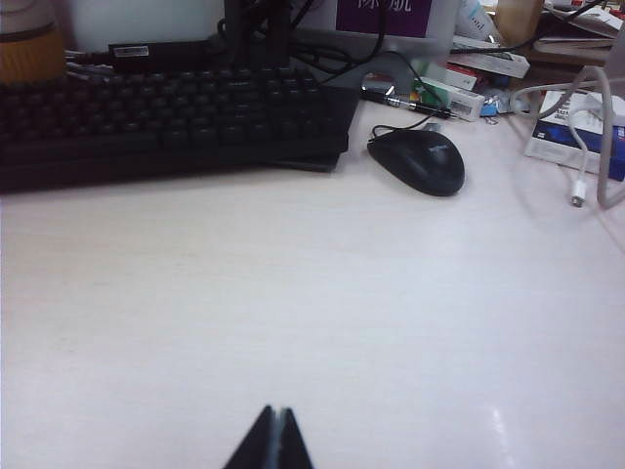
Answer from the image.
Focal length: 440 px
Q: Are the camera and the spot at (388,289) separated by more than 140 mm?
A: Yep.
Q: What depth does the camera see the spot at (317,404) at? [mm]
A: About 232 mm.
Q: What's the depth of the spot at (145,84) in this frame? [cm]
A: About 43.6 cm.
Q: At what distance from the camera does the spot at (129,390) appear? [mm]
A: About 233 mm.
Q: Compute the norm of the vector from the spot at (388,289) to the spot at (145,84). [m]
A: About 0.315 m.
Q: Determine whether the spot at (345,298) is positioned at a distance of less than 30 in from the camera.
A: Yep.
